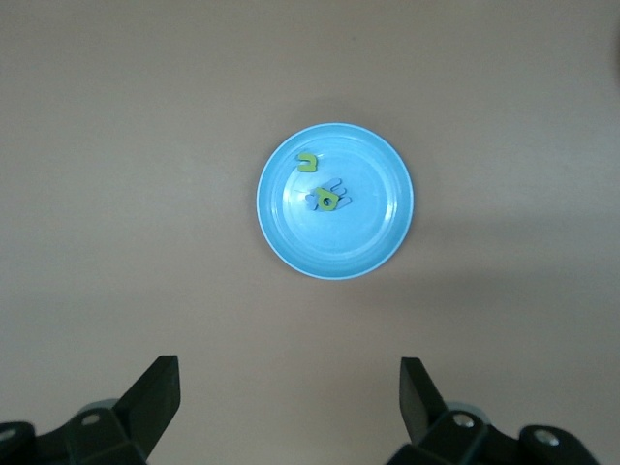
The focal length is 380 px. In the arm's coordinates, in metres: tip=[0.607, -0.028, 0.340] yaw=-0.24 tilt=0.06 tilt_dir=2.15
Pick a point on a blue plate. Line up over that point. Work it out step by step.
Blue plate: pixel (334, 196)
Going straight down, the gripper lands at: (317, 272)
Error right in the picture ≈ 0.024 m
Error up in the picture ≈ 0.099 m
Picture right, in the arm's axes = (cos(yaw), sin(yaw)) = (cos(-0.24), sin(-0.24)) = (0.971, -0.238)
Picture up, in the arm's axes = (-sin(yaw), cos(yaw)) = (0.238, 0.971)
Move = error right × picture right + error up × picture up = 0.024 × (0.971, -0.238) + 0.099 × (0.238, 0.971) = (0.047, 0.090) m
Goal = tip + move = (0.607, -0.028) + (0.047, 0.090) = (0.654, 0.062) m
Distance to move = √(0.047² + 0.090²) = 0.102 m
Lined up already (within 0.02 m)? 0.102 ≥ 0.02, so no
